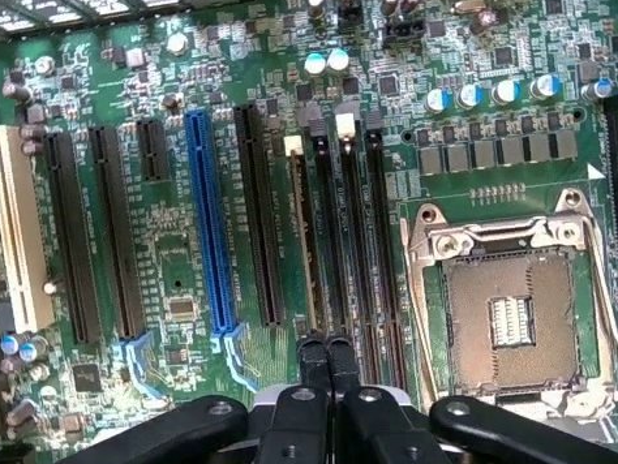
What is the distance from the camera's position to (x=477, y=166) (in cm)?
20.1

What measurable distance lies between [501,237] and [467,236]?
0.013 meters

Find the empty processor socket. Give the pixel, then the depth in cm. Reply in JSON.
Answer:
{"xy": [506, 308], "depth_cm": 21.2}

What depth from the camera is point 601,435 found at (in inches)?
8.40

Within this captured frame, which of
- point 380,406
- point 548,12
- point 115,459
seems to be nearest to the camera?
point 115,459

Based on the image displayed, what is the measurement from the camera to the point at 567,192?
20.5 centimetres

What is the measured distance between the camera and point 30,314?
0.207 meters

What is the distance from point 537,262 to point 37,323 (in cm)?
20.5

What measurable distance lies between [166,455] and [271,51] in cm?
16.2

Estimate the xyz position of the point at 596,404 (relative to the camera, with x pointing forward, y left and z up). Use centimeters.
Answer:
(21.3, -11.5, -6.9)

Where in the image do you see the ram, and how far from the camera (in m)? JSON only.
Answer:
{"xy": [304, 235], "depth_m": 0.208}

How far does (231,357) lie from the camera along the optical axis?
0.205 metres

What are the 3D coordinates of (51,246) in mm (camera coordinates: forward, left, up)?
(219, 113, -7)

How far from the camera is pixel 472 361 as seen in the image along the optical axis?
8.42 inches

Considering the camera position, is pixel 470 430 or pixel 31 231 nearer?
pixel 470 430

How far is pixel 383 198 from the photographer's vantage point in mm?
205

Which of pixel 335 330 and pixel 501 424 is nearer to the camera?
pixel 501 424

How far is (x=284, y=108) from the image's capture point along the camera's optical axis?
0.683 ft

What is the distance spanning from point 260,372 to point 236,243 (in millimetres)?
56
